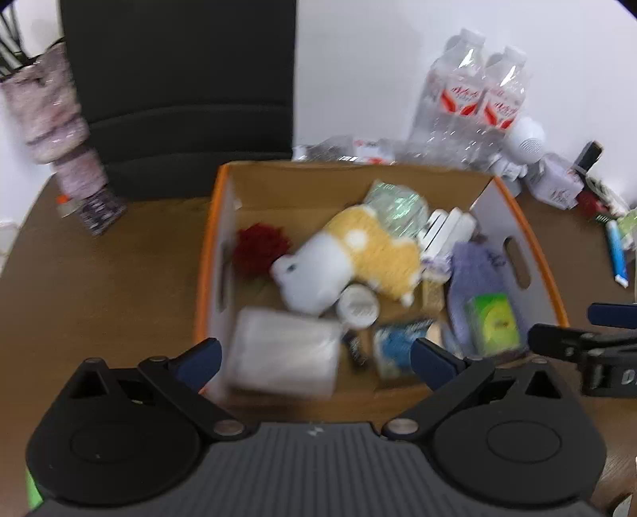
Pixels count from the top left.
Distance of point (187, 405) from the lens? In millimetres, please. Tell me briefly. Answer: The depth of point (187, 405) is 67 millimetres.
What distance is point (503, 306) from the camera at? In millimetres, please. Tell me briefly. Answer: Measured from the camera, point (503, 306) is 265 millimetres away.
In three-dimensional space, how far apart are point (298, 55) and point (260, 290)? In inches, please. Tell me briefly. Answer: As the crow flies, point (298, 55) to point (260, 290) is 11 inches.
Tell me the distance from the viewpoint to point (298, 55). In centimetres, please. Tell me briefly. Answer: Point (298, 55) lies at roughly 30 centimetres from the camera.
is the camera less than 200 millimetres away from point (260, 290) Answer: Nope.
